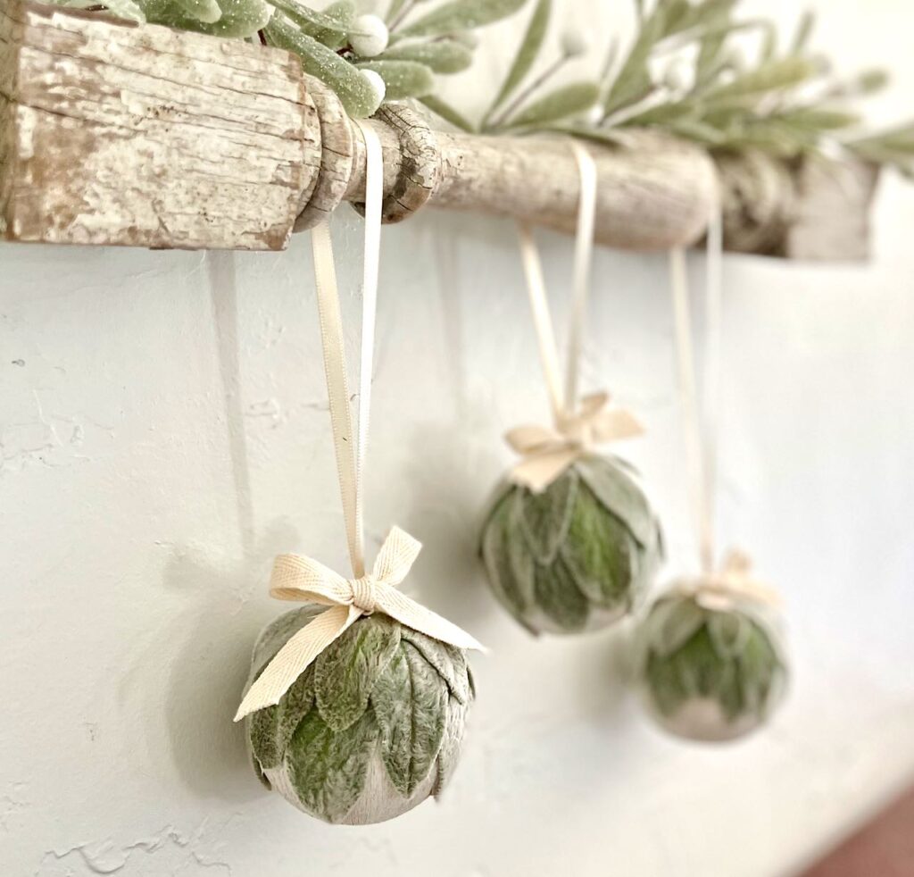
How wide must the gripper open to fit around the green velvety leaf @ [410, 718]?
=> 2.2 centimetres.
How wide must the gripper open to fit around the hanging ornament @ [355, 635]?
A: 12.1 centimetres
B: 6.1 centimetres
=> B: 6.1 centimetres
How wide must the gripper open to fit around the small leaf-covered ornament @ [361, 720]?
A: 3.5 centimetres
B: 7.3 centimetres
C: 5.1 centimetres
D: 10.5 centimetres
=> B: 7.3 centimetres
Tell me how long the hanging ornament @ [355, 635] is, end to end.
A: 99.7 centimetres
B: 35.7 centimetres
C: 21.4 centimetres
D: 59.7 centimetres
=> C: 21.4 centimetres
